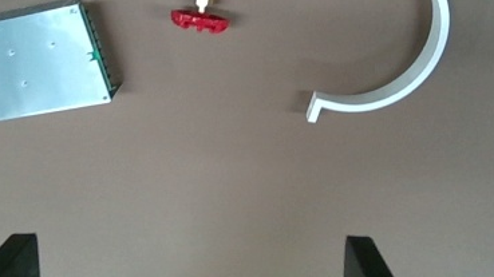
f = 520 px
<question>Tell me how to nudge the arm so it's aiming right at the white curved plastic clip. Reply in plain English.</question>
<answer>For a straight-on approach to the white curved plastic clip, shift the end effector 16.0 cm right and 1.0 cm up.</answer>
<question>What forward distance along the approach axis separates the fingertips from the white curved plastic clip? Reply in plain English.</question>
<answer>Along the tool axis, the white curved plastic clip sits beyond the tool tip by 31.5 cm.</answer>
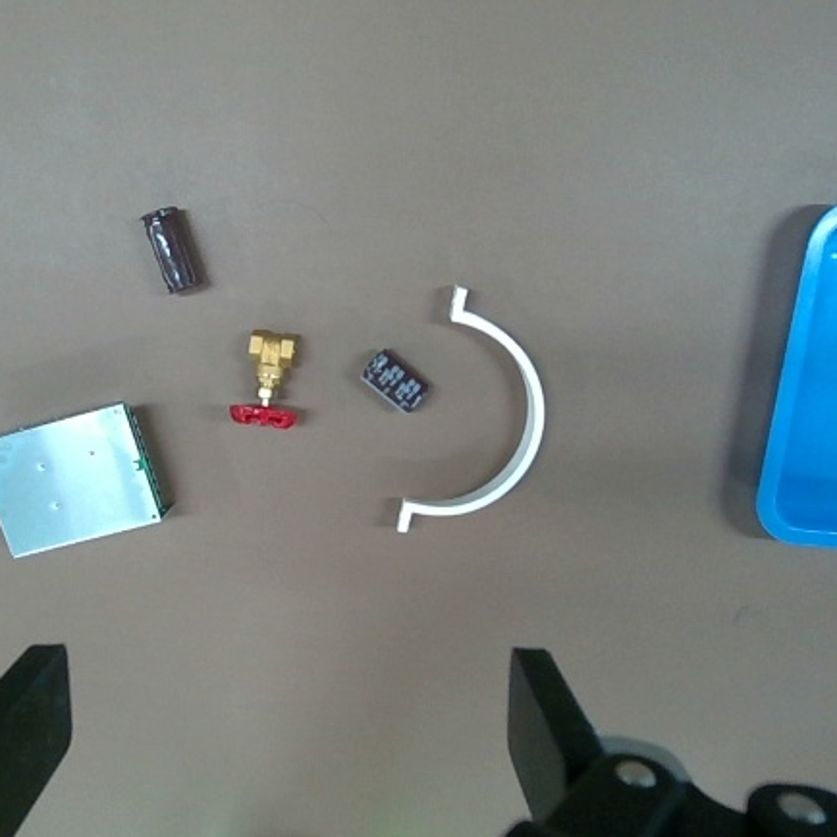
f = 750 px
<question>Tell me how to nudge the arm so it's aiming right at the small dark component at pixel (388, 371). Reply in plain English.</question>
<answer>For a straight-on approach to the small dark component at pixel (388, 371), shift the end effector 5.0 cm right and 5.4 cm up.</answer>
<question>What forward distance along the approach axis separates the fingertips from the small dark component at pixel (388, 371)? Reply in plain English.</question>
<answer>Along the tool axis, the small dark component at pixel (388, 371) sits beyond the tool tip by 41.5 cm.</answer>
